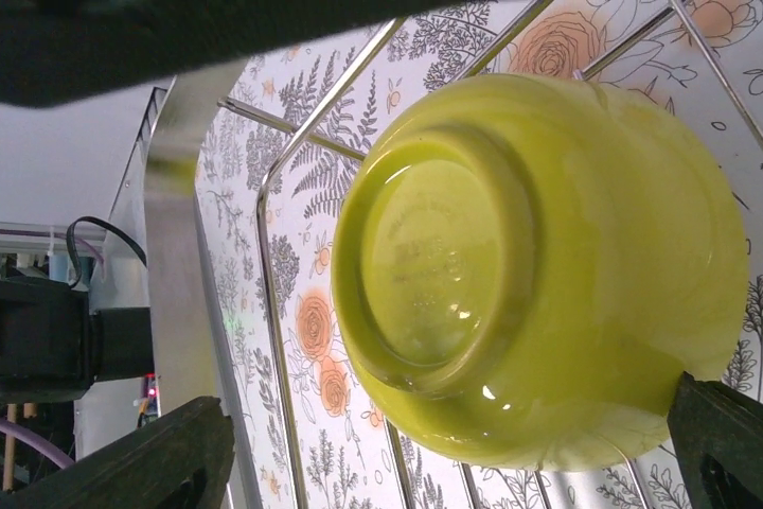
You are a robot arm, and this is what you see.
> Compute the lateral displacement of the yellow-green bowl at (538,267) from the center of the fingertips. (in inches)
right by 0.7 inches
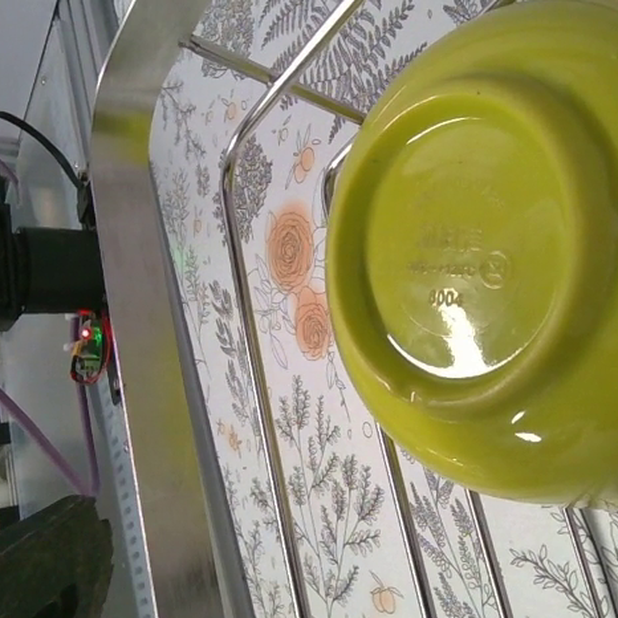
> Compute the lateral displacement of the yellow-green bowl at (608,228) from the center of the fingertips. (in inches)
right by 1.2 inches
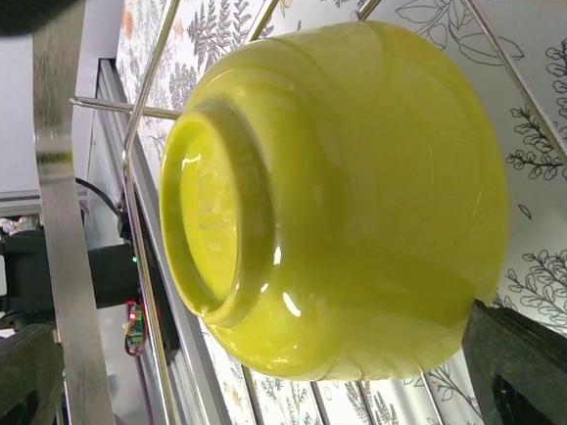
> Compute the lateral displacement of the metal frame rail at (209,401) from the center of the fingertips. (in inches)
left by 1.8 inches
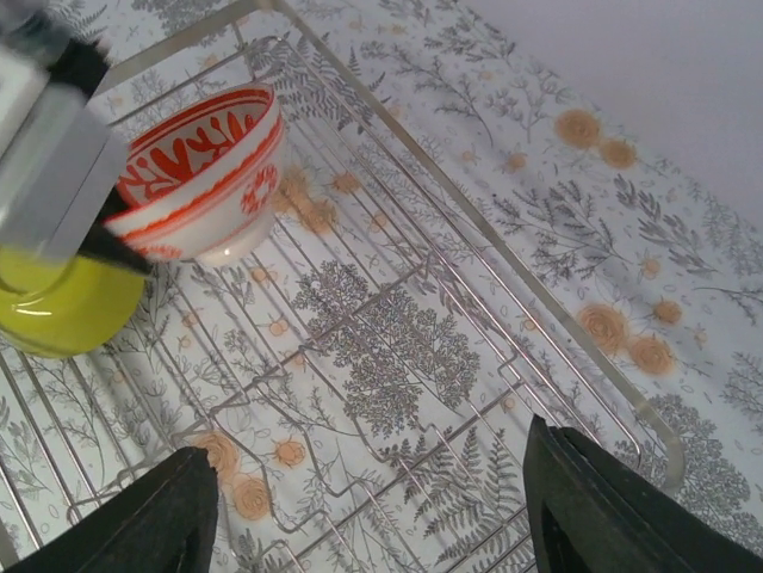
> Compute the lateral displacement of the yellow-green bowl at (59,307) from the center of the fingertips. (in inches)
left by 7.9 inches
